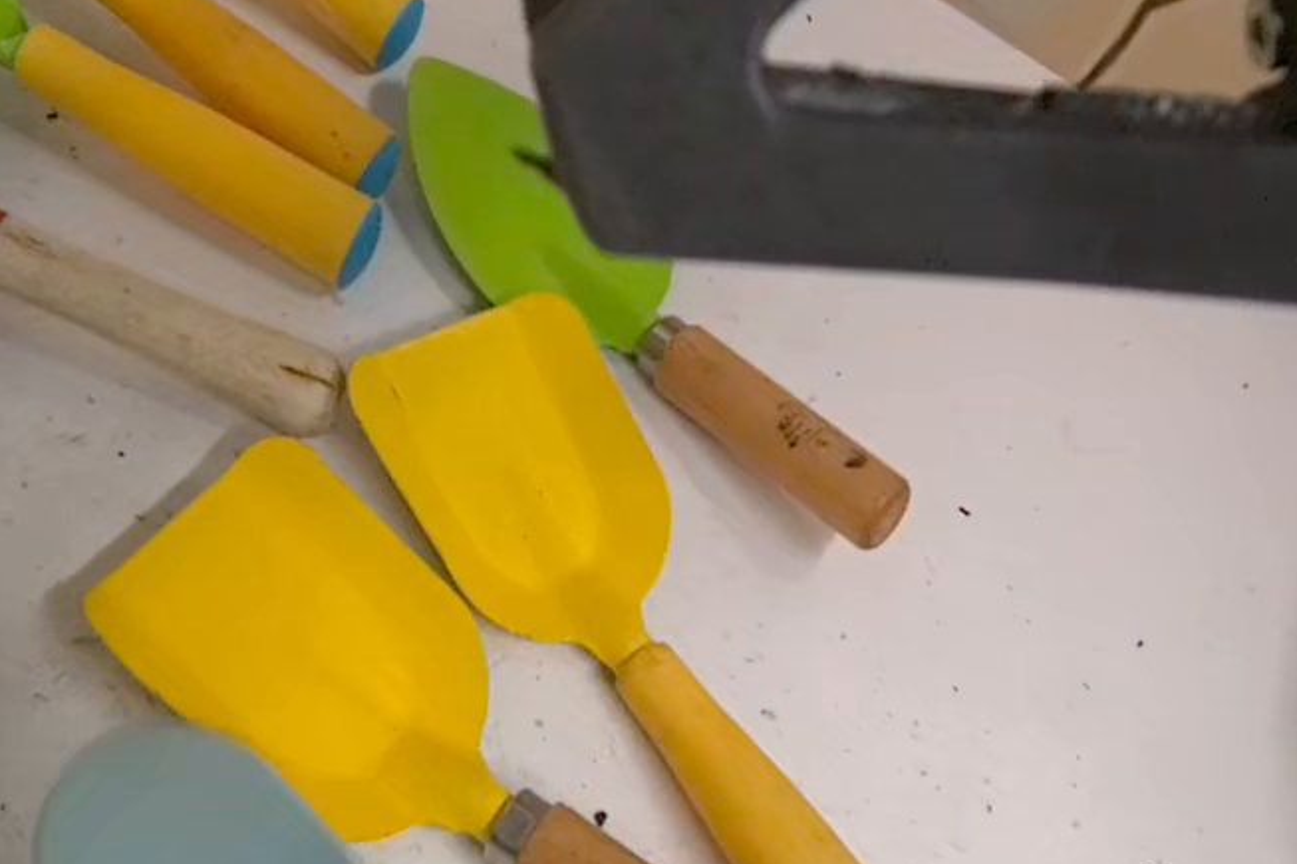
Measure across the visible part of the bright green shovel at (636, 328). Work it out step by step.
Real size ≈ 18.3 cm
Edges: (410, 99), (841, 535)
Apparent size = √((841 − 410)² + (535 − 99)²) = 613 px
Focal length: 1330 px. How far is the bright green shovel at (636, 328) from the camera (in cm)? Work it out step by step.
Distance = focal length × real size / apparent size = 1330 × 18.3 / 613 = 39.7 cm
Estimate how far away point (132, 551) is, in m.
0.33
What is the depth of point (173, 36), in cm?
38.4
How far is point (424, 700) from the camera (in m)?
0.32
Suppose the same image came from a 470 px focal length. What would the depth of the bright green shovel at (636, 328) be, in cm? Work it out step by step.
Distance = focal length × real size / apparent size = 470 × 18.3 / 613 = 14.0 cm
